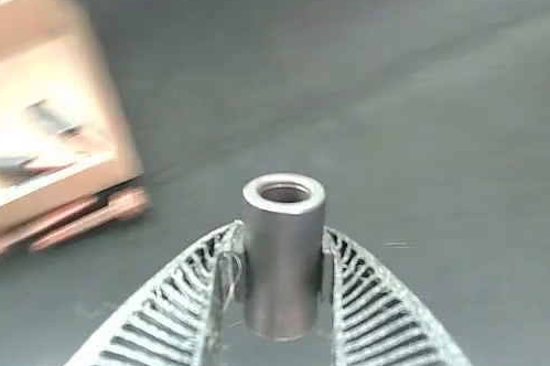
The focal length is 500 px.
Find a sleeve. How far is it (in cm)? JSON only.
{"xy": [284, 273], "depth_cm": 12.2}
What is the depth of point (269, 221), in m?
0.118
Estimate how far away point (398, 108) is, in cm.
34.0
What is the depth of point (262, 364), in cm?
29.3
